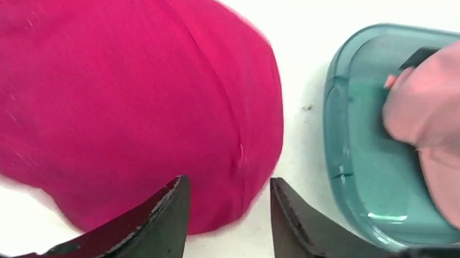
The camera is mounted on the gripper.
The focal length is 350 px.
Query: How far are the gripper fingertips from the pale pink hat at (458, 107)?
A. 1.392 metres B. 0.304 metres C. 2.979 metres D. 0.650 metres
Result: B.
